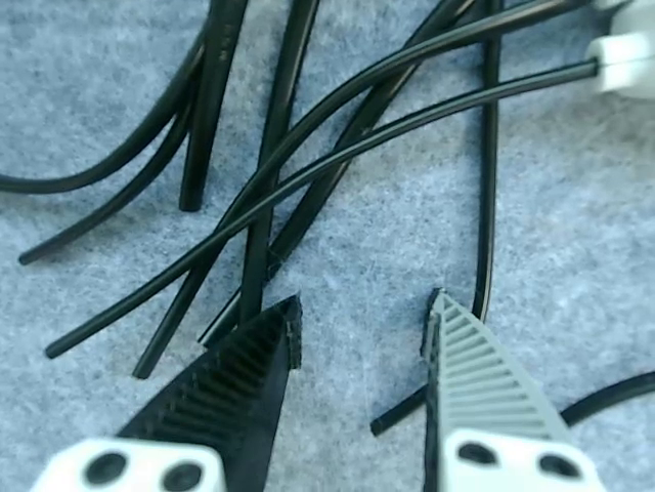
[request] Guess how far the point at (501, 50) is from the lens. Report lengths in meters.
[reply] ~0.131 meters.
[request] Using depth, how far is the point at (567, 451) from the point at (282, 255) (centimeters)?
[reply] ~9.5 centimeters.
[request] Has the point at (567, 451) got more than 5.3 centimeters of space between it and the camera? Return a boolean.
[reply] True
